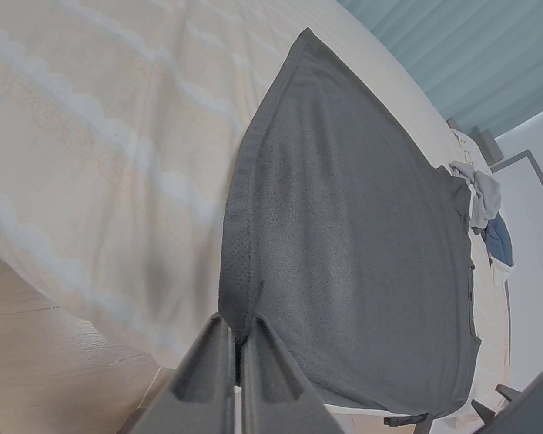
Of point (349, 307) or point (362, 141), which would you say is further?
point (362, 141)

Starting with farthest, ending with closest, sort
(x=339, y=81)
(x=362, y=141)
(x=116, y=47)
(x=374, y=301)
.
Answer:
(x=339, y=81) → (x=362, y=141) → (x=374, y=301) → (x=116, y=47)

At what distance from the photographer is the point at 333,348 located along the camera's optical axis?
0.459 ft

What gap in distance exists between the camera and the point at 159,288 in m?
0.101

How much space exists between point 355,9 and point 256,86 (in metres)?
1.540

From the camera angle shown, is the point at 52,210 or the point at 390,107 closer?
the point at 52,210

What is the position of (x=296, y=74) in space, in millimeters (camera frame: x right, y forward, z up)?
(33, 230, 161)

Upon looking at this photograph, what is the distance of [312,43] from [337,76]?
0.213 feet

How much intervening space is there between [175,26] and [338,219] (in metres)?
0.225

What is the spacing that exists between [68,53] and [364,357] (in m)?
0.307

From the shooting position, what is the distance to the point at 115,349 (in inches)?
14.13

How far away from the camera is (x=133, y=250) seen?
0.097 m

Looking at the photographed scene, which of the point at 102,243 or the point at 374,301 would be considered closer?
the point at 102,243

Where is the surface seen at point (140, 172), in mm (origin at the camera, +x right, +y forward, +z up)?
(-70, 106, 24)

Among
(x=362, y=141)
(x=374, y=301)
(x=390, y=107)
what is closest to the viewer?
(x=374, y=301)

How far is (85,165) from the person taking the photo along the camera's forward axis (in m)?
0.090

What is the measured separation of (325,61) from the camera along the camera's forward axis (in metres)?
0.284

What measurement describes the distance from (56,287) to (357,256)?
0.203m

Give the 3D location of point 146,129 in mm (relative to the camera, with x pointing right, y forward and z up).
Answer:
(-73, 114, 51)

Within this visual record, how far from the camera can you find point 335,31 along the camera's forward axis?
1.482 ft

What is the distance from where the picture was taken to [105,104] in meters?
0.102

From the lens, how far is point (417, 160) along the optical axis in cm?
36.3

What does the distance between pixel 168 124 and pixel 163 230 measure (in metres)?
0.069
